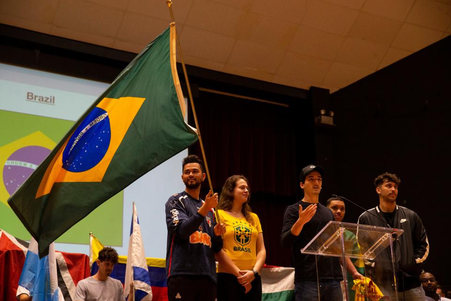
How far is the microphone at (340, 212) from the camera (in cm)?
332.2
